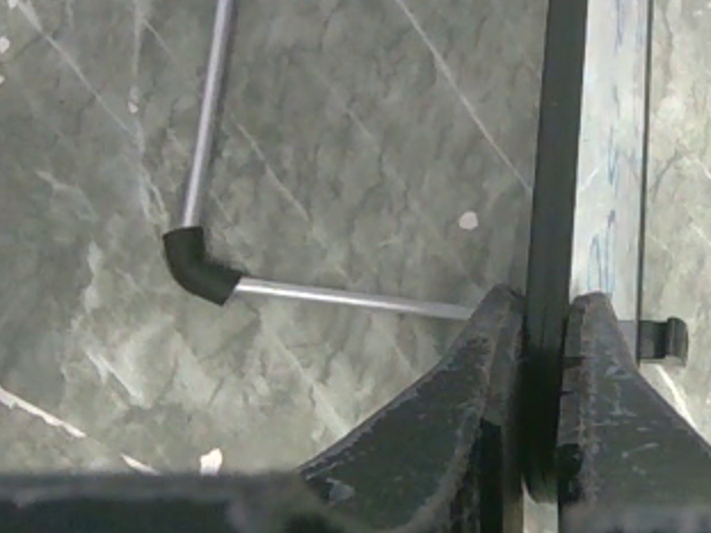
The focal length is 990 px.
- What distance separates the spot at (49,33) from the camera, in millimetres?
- 305mm
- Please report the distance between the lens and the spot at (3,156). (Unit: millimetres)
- 294mm
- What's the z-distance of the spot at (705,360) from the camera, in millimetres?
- 358mm
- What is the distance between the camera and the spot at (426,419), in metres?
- 0.096m
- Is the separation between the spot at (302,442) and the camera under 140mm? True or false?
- false
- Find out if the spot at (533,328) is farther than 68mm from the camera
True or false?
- true
